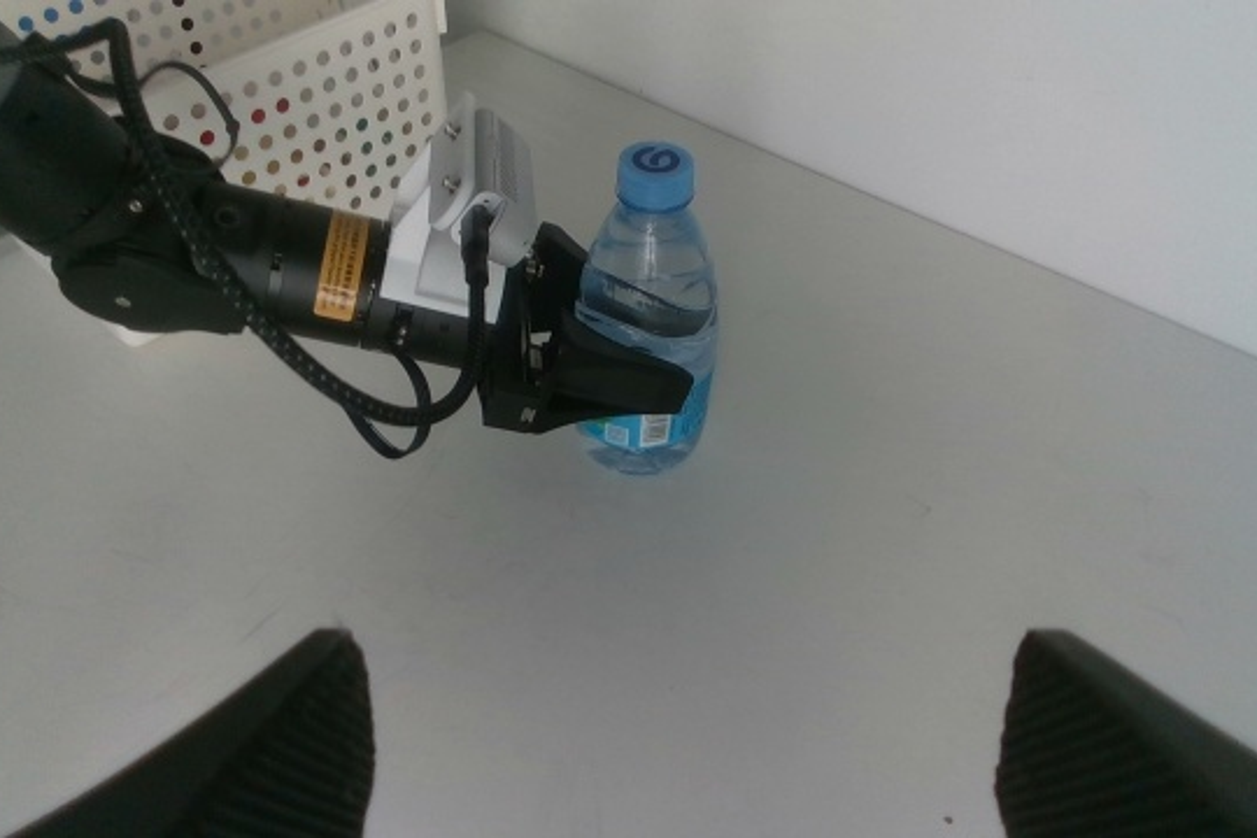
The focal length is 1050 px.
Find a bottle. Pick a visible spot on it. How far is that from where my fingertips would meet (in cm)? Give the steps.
Where the fingertips would meet: pixel (694, 697), depth: about 11.9 cm
Bottle: pixel (648, 292), depth: about 43.6 cm
Ahead = object depth - fingertip depth = 43.6 - 11.9 = 31.7 cm
Right of the fingertips: about -0.1 cm
Down from the fingertips: about -8.3 cm
Total distance = sqrt(ahead^2 + right^2 + down^2) = sqrt(31.7^2 + (-0.1)^2 + (-8.3)^2) = 32.8 cm
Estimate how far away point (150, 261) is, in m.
0.378
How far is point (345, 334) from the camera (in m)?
0.401
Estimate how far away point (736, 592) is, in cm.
48.3
